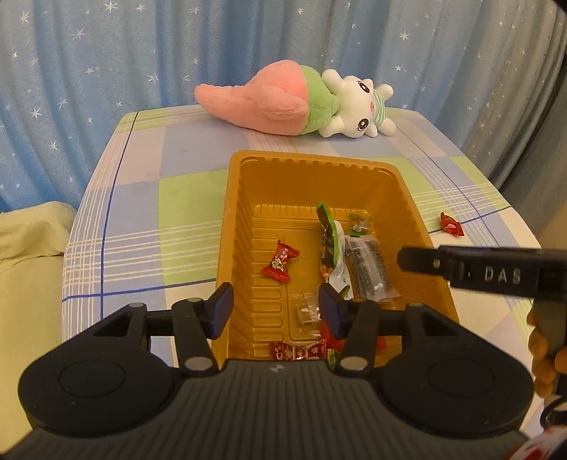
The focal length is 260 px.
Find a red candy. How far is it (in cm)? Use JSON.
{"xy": [276, 269], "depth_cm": 26.6}
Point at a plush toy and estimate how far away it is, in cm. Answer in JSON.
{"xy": [288, 99], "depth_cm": 35.8}
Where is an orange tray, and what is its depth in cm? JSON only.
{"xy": [274, 192], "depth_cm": 32.3}
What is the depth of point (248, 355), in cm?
21.0
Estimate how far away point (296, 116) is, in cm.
38.1
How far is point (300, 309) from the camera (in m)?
0.243
